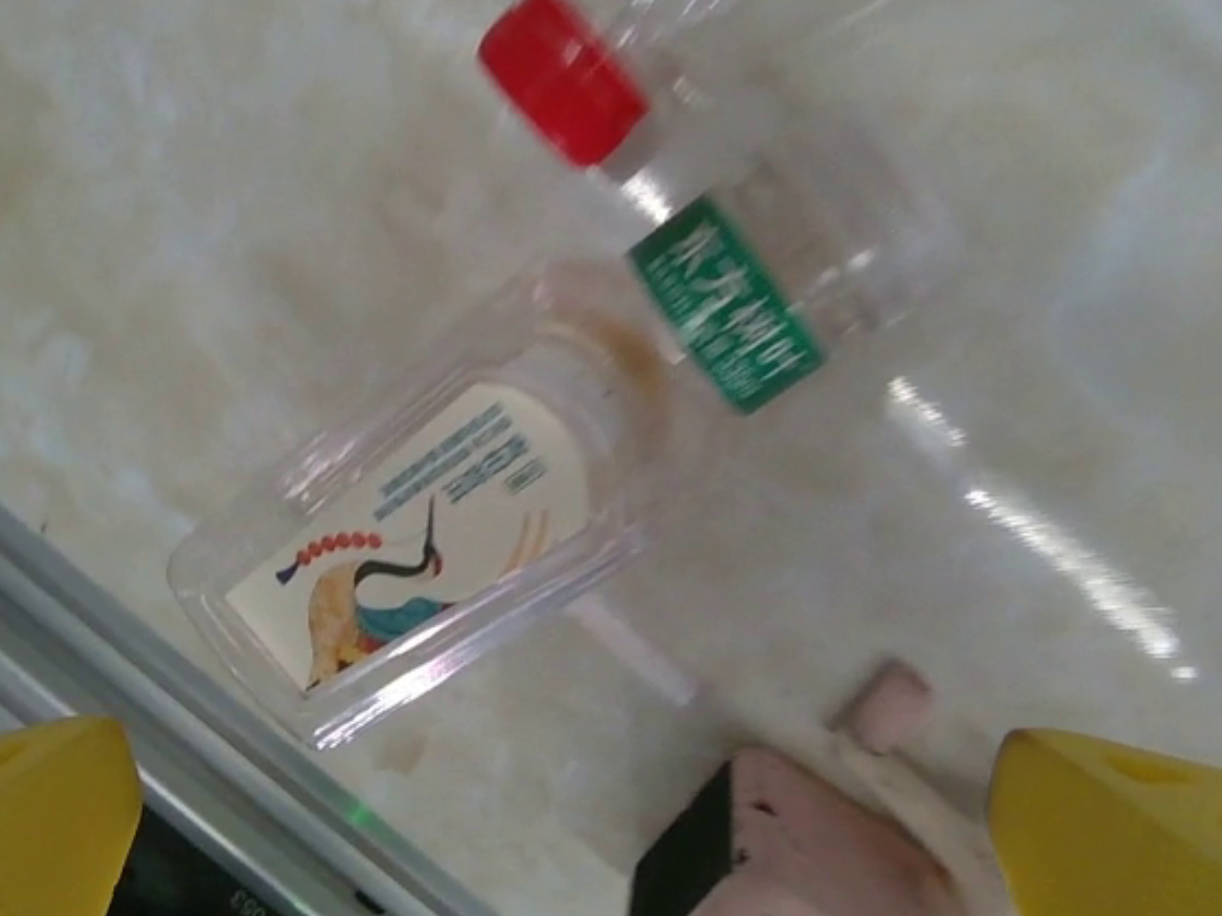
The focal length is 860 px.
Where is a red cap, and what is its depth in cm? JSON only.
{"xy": [547, 57], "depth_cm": 15.1}
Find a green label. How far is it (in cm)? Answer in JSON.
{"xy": [722, 302], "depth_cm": 14.9}
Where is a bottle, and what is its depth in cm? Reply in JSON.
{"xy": [464, 506], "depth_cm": 15.6}
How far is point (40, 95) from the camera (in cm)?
21.7
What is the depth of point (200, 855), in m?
0.268
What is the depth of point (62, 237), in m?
0.225
